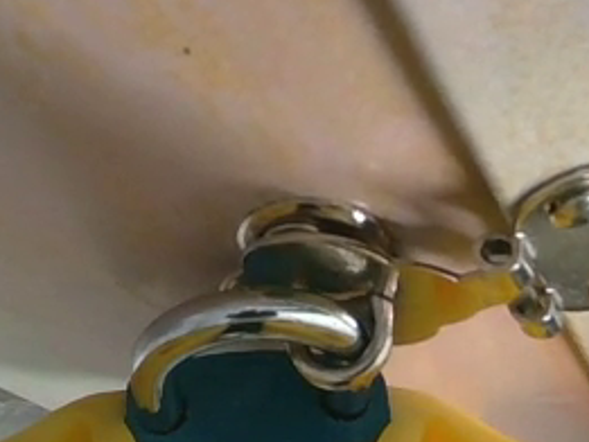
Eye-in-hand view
Distance of the blue padlock at (253, 431) from the lens? In mm, please. Return JSON. -> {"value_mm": 83}
Of the point at (299, 75) and the point at (387, 436), which is a longer way from the camera? Return JSON. -> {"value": "point at (387, 436)"}
What's the distance from my viewpoint to the point at (91, 373)? In mm, please. Return JSON. -> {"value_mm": 116}
Does the gap between the lens and the point at (226, 407) exceed 130 millimetres? Return JSON. -> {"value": false}
